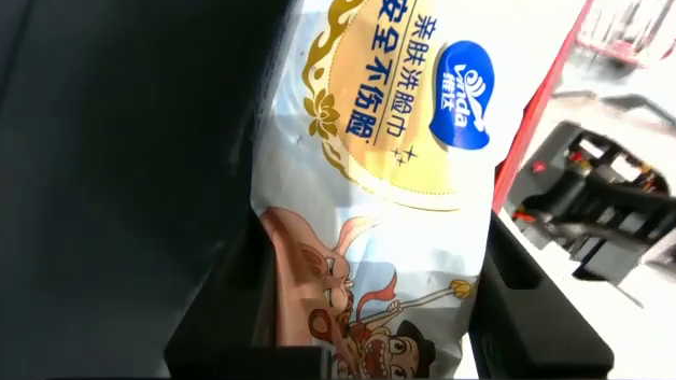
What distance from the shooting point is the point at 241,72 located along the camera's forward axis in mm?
227

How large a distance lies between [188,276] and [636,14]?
1182 mm

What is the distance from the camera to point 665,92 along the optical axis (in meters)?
0.910

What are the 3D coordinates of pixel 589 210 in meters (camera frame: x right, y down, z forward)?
(0.568, 0.046, 0.795)

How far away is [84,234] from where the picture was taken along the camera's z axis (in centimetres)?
23.3

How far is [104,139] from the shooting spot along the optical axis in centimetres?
23.1

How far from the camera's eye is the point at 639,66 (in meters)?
0.907

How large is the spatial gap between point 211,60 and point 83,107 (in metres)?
0.090

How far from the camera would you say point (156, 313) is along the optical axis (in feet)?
0.771

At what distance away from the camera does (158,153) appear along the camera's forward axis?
0.231 metres

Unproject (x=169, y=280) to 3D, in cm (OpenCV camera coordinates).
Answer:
(-11.2, 6.0, 23.5)

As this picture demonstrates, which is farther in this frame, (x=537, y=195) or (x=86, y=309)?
(x=537, y=195)

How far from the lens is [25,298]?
0.236m

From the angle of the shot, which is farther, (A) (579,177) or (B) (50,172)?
(A) (579,177)

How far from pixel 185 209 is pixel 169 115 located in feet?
0.201

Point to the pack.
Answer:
[371, 158]

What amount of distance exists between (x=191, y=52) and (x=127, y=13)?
4.8 centimetres
